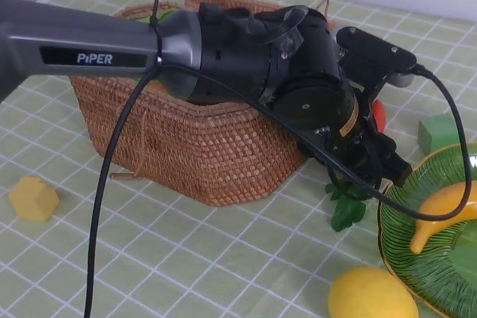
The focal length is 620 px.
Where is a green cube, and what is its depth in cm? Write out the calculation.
Pixel: (437, 131)
Opposite edges: (418, 138), (455, 127)
Span in the image = √((455 - 418)² + (138 - 127)²) = 39 px
True span ≈ 4.0 cm
Depth = focal length × true span / span in the image = 620 × 4.0 / 39 = 63.6 cm
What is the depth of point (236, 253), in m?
0.642
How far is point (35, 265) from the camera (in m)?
0.666
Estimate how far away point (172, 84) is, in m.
0.419
